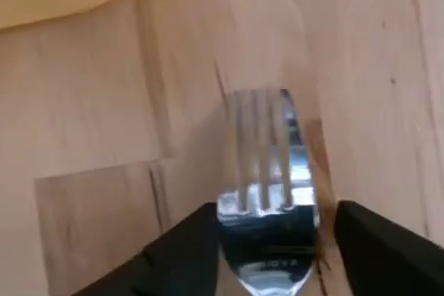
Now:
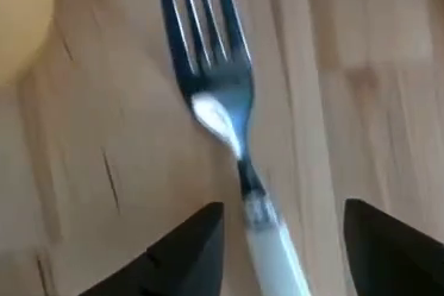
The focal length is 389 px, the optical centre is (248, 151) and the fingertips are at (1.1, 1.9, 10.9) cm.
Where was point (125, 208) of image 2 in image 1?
[236, 117]
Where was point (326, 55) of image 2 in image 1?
out of view
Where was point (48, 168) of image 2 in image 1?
[160, 78]
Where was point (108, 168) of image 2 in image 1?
[219, 76]
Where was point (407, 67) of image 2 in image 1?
out of view
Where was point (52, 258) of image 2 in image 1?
[164, 169]
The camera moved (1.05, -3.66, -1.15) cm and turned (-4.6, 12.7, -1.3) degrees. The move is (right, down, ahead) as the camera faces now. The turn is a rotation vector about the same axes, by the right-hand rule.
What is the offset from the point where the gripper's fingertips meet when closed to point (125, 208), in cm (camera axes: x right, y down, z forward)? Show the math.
In image 1: (236, 117)
Lens distortion: small
Without the rotation = (236, 117) rotated by (4.6, -12.7, 1.3) degrees = (148, 82)
Shift in y = 82 - 208 = -126 px
Pixels from centre = 82 - 151 = -69 px
Depth = (focal length * move down - pixels from centre * move ahead) / shift = (389 * (-3.66) - (-69) * (-1.15)) / (-126) = (-1423.74 - 79.35) / (-126) = -1503.09 / (-126) = 11.9 cm
Right of the camera = (x - centre x) * depth / focal length = (125 - 248) * 11.9 / 389 = -3.8 cm
Down from the camera = (y - centre y) * depth / focal length = (208 - 151) * 11.9 / 389 = 1.7 cm
From the fingertips = (right, down, depth) - fingertips = (-3.8, 1.7, 11.9) - (1.1, 1.9, 10.9) = (-4.9, -0.2, 1.0) cm
Would closing now pinch that exact spot? maybe
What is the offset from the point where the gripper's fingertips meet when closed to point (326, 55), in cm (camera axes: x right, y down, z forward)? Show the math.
In image 1: out of view, so can't triangulate
Estimated depth ~ 13.1 cm
Right of the camera = (x - centre x) * depth / focal length = (326 - 248) * 13.1 / 389 = 2.6 cm
Down from the camera = (y - centre y) * depth / focal length = (55 - 151) * 13.1 / 389 = -3.2 cm
From the fingertips = (right, down, depth) - fingertips = (2.6, -3.2, 13.1) - (1.1, 1.9, 10.9) = (1.5, -5.1, 2.2) cm
Would closing now pinch that exact spot? no
